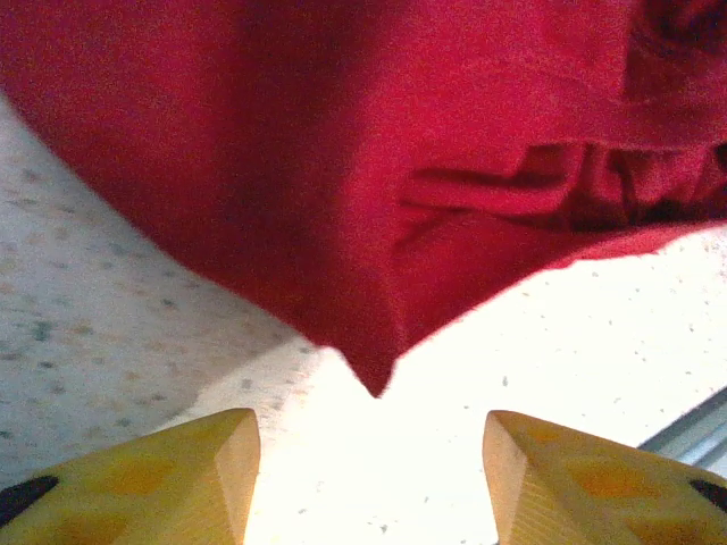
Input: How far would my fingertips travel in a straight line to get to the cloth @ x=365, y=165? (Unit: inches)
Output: The fingertips are 2.2 in from the cloth @ x=365, y=165.
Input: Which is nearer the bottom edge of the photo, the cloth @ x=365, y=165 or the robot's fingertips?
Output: The robot's fingertips are closer to the bottom edge than the cloth @ x=365, y=165.
